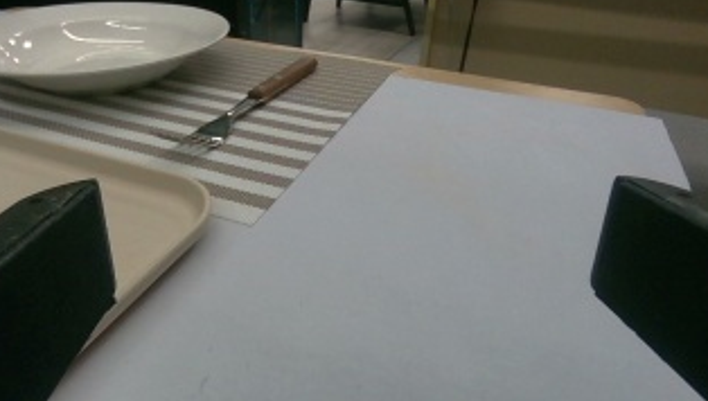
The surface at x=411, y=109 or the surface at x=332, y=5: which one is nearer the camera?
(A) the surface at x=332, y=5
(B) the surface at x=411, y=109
B

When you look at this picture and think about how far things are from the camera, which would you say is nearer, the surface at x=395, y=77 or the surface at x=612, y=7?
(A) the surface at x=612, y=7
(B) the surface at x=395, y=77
B

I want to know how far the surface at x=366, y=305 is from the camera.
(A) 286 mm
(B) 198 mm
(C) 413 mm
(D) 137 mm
B

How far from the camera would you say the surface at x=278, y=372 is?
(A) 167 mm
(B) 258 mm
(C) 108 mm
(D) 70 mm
A

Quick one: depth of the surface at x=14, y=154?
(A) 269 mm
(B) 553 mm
A

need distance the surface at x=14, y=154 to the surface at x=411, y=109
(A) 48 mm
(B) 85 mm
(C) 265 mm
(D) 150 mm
C

